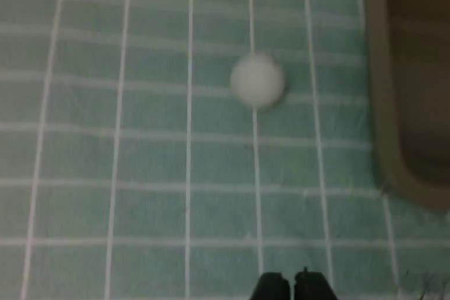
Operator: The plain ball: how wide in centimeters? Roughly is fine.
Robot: Approximately 4 centimeters.
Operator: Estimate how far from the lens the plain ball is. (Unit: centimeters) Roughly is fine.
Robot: Approximately 37 centimeters.
